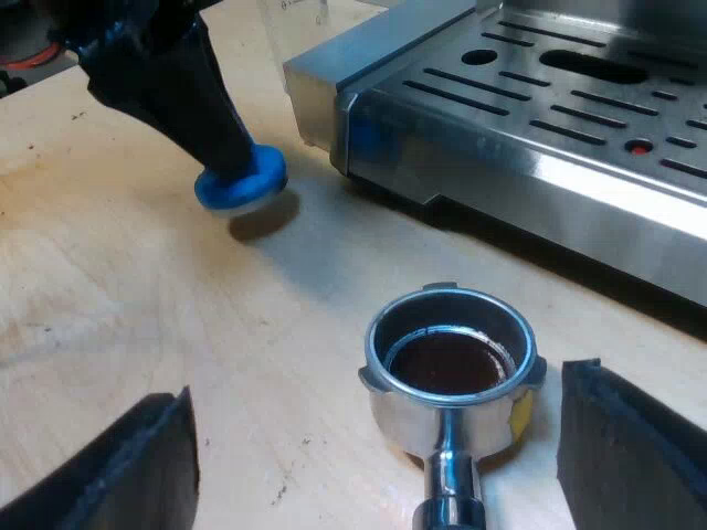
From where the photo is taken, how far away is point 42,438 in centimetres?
28.5

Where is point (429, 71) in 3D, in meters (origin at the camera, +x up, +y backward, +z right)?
(0.109, -0.360, 0.035)

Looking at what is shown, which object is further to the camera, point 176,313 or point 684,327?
point 176,313

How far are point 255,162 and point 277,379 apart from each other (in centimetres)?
12.0

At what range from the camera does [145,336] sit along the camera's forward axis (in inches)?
12.67

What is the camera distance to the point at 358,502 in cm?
24.0

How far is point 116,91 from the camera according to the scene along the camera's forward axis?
10.47 inches

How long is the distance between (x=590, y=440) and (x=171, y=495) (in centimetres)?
6.1

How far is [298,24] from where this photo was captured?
1.507ft

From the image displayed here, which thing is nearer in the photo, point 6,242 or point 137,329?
point 137,329

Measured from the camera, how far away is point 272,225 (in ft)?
1.23

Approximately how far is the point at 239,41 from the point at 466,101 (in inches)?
12.61

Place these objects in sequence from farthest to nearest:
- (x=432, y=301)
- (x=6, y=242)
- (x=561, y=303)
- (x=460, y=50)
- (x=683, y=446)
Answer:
(x=6, y=242), (x=460, y=50), (x=561, y=303), (x=432, y=301), (x=683, y=446)

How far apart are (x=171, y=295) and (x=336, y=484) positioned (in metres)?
0.14

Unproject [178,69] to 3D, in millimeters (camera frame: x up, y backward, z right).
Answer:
(89, -292, -79)

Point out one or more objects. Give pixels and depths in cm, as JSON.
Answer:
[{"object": "espresso machine", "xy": [530, 144], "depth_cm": 29.1}, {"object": "wooden table", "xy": [111, 288], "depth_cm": 35.3}, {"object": "metal holder", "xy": [438, 425], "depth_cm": 22.0}]

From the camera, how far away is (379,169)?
0.35 m

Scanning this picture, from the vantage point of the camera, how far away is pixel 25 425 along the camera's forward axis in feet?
0.96
